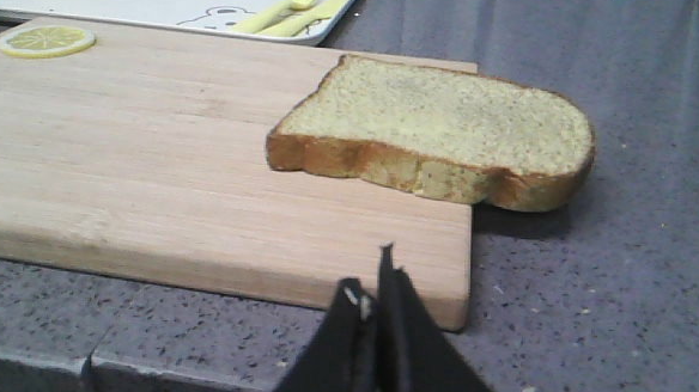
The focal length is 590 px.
To grasp the bread, the jaws have to slide right.
The z-distance from the camera to the cutting board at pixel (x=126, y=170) is 264 millimeters.
In the gripper's forward direction, the gap from the tips to the bread measures 163 millimeters.
